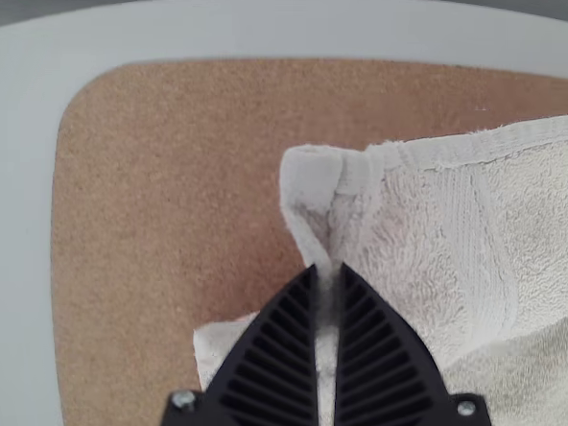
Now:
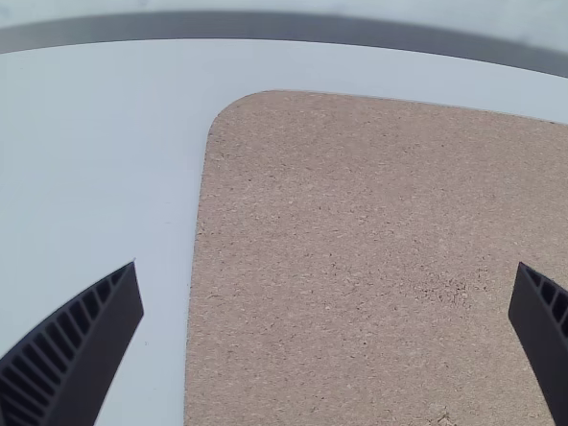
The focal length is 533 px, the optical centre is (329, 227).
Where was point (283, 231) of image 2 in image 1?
[133, 234]
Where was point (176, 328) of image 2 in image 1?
[46, 344]
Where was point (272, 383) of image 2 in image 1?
[136, 396]
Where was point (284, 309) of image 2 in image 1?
[139, 320]
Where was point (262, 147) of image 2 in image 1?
[111, 137]
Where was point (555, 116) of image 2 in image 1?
[463, 56]
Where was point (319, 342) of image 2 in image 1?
[175, 353]
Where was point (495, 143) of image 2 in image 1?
[380, 99]
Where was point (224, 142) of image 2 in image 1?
[73, 136]
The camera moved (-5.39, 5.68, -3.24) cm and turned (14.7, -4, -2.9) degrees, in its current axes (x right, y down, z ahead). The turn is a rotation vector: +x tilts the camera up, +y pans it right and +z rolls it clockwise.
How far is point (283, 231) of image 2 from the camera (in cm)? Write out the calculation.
In image 1: (133, 234)
Lens distortion: too large to triangulate
Depth ≈ 26.3 cm
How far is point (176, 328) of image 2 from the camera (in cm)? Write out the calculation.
In image 1: (46, 344)
Lens distortion: too large to triangulate
Depth ≈ 23.7 cm
